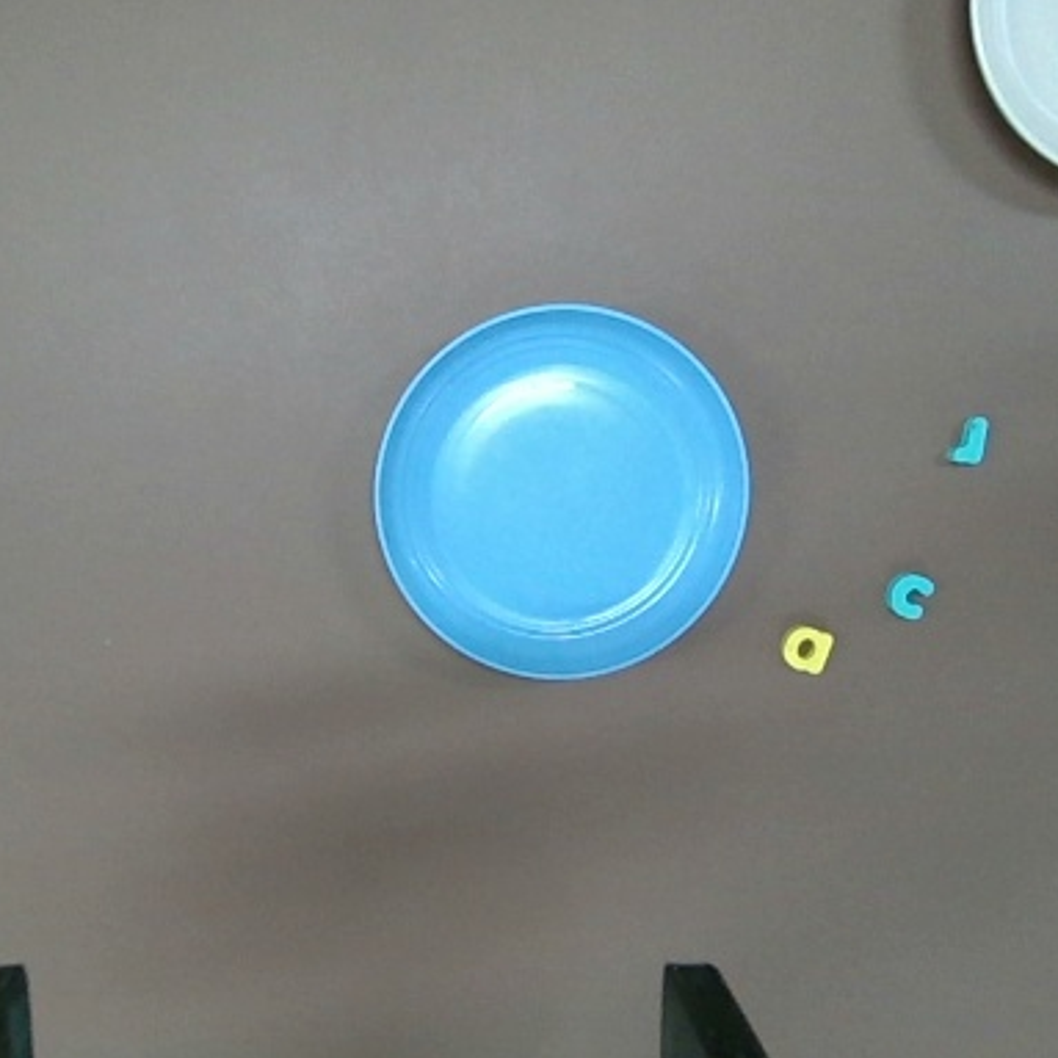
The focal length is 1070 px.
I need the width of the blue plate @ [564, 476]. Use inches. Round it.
8

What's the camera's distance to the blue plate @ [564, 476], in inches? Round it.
23

